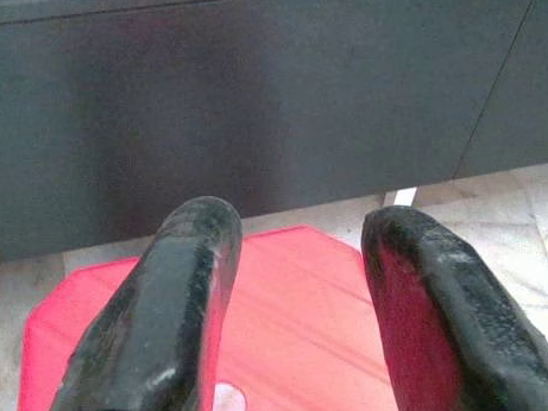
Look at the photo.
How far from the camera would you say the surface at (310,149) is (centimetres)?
59.2 centimetres from the camera.
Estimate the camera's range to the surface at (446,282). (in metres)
Roughly 0.066 metres.
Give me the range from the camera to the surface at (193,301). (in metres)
About 0.062 metres.
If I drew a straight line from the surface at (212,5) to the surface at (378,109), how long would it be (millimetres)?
The distance is about 234 millimetres.
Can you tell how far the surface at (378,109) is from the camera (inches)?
Somewhere near 22.4 inches.
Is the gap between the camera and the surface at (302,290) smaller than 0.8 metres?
Yes
